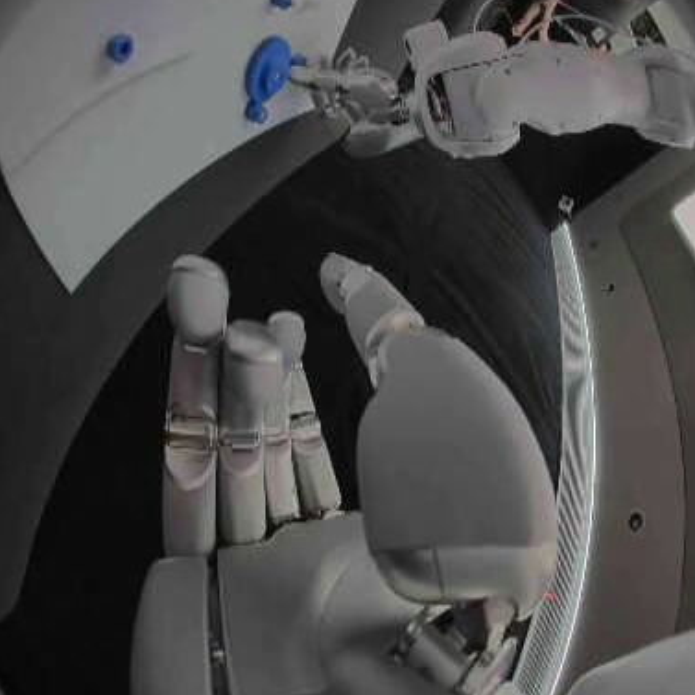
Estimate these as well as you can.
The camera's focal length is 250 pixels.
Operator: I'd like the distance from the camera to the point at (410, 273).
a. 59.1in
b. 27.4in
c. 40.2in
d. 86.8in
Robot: c
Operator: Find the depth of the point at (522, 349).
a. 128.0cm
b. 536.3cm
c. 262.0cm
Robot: a
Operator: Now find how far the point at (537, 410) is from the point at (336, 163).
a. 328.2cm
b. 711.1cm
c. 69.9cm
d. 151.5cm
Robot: d
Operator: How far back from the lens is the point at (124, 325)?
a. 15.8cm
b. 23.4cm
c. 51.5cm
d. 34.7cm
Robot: b
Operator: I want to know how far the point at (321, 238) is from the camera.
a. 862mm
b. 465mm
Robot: a
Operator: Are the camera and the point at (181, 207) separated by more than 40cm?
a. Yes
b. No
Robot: b
